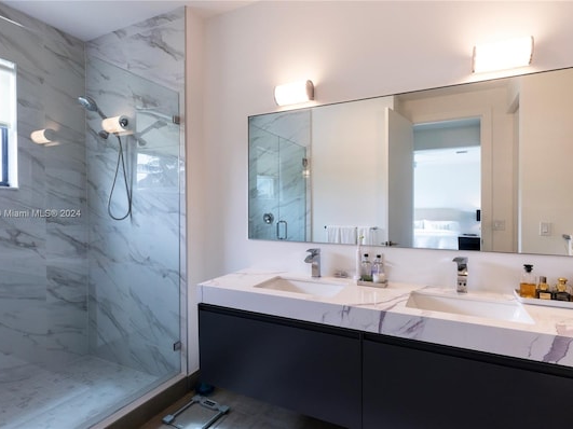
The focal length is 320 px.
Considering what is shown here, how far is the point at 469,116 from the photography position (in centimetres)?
161

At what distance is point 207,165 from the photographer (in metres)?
2.36

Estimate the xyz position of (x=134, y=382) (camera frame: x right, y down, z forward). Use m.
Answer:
(-1.01, 1.11, 2.15)

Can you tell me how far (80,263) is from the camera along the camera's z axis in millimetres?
2409

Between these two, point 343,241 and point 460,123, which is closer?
point 460,123

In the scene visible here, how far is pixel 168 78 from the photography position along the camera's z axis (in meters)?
2.25

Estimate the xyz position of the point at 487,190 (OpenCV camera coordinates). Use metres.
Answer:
(0.99, -0.12, 1.58)

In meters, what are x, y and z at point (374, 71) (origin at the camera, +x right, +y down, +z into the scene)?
(0.50, -0.80, 1.81)

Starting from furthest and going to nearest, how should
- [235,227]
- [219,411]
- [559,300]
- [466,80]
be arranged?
[235,227], [219,411], [466,80], [559,300]

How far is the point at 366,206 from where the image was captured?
6.12ft

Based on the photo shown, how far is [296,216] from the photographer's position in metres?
2.07

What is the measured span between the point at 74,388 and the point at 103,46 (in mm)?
2481

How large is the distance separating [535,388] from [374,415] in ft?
1.90

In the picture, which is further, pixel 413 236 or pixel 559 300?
pixel 413 236

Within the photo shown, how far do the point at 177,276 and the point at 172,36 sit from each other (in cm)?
165

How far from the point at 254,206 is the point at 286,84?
811 millimetres

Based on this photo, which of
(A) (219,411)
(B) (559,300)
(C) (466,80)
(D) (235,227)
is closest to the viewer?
(B) (559,300)

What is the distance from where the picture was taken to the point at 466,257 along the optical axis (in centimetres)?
161

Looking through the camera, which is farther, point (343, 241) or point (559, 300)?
point (343, 241)

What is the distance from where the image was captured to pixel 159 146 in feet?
7.44

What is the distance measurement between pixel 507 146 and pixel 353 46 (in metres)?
0.98

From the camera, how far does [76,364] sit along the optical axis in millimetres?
2295

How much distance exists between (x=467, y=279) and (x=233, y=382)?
1282mm
